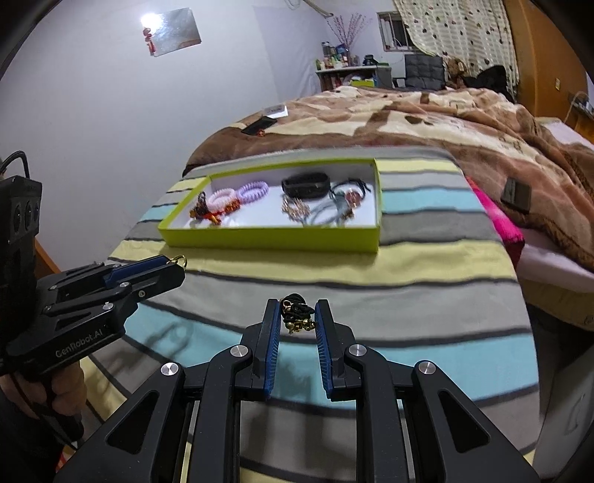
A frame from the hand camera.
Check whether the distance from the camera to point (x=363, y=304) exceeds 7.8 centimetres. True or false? True
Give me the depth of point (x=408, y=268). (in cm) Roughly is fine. About 18 centimetres
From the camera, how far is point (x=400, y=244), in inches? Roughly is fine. About 8 inches
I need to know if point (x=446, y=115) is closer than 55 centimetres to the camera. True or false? False
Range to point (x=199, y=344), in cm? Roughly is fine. About 17 centimetres
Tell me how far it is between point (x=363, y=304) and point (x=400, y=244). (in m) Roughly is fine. About 0.07 metres
